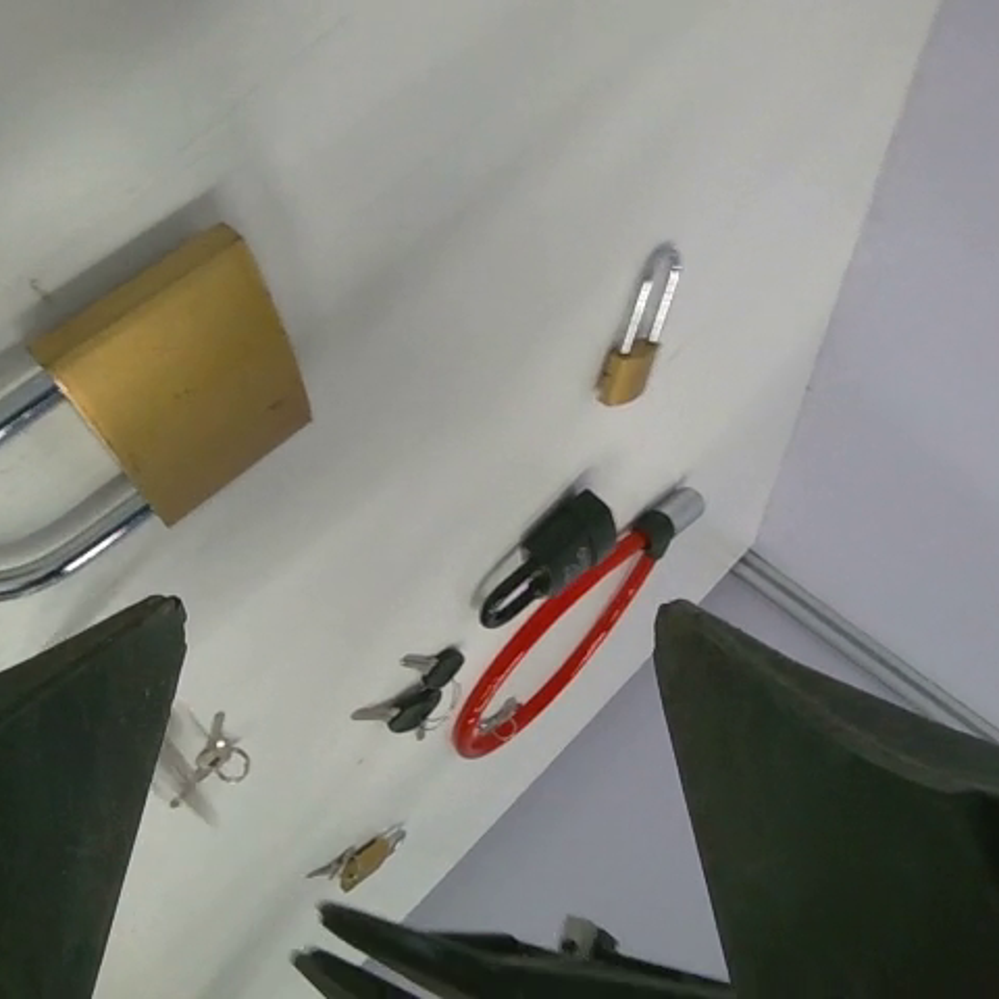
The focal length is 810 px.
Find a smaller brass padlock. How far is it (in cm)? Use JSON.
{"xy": [629, 363], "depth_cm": 36.7}
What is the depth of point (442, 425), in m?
0.307
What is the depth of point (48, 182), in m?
0.154
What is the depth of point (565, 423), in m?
0.381
